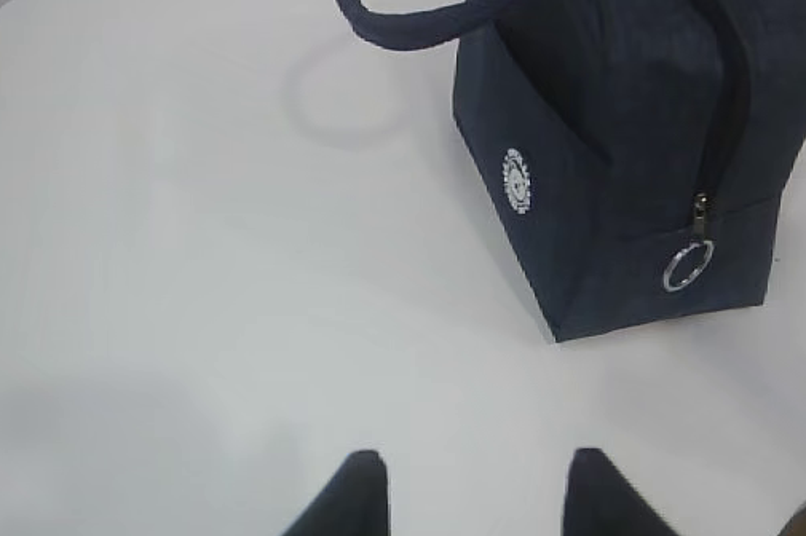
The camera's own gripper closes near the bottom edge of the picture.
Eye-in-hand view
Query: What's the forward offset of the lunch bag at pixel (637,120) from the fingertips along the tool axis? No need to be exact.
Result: 8 in
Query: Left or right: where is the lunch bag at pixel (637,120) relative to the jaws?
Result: right
